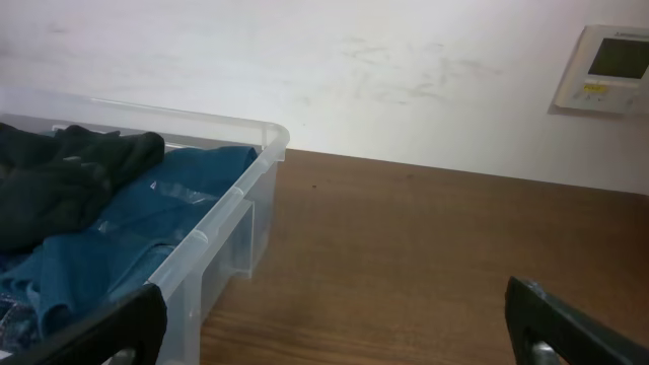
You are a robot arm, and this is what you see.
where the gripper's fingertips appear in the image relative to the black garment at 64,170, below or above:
Below.
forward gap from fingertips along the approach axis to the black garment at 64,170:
15 centimetres.
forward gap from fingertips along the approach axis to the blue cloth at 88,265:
9 centimetres.
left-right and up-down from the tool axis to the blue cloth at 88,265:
Left 15 centimetres, then down 6 centimetres.
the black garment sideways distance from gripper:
Left 20 centimetres.
